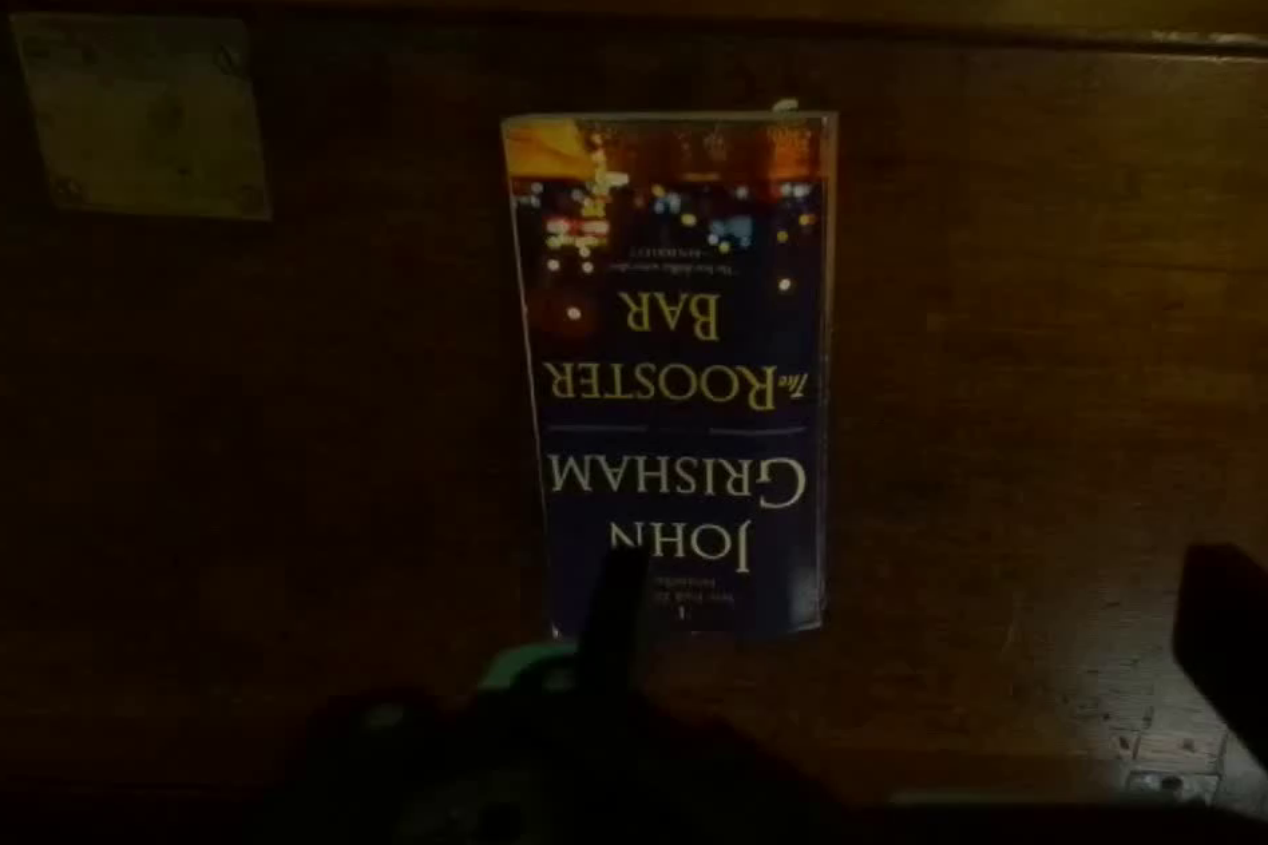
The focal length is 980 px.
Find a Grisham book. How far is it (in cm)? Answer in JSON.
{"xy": [672, 203], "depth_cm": 32.7}
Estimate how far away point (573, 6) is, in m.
0.326
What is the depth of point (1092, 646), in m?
0.420
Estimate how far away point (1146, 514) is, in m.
0.395
